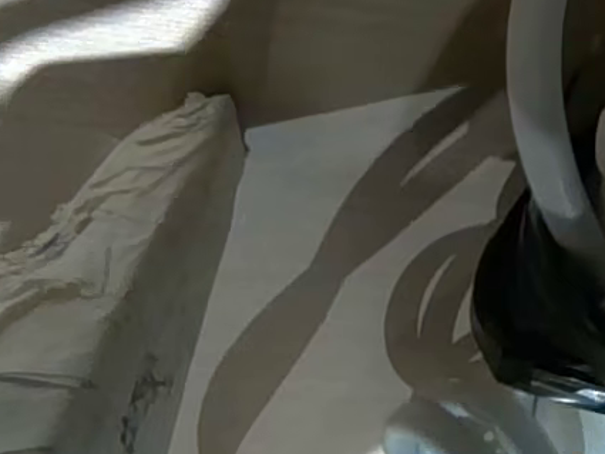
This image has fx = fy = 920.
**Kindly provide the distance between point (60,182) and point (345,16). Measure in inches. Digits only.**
2.0

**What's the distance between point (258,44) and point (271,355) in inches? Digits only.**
2.6

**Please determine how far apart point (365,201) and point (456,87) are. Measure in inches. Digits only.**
1.0

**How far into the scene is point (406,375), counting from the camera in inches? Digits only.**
7.5

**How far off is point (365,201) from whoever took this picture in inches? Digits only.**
6.3

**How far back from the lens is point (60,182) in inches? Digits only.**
6.1

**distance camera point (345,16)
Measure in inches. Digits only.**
5.5

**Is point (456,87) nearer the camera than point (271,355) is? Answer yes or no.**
Yes

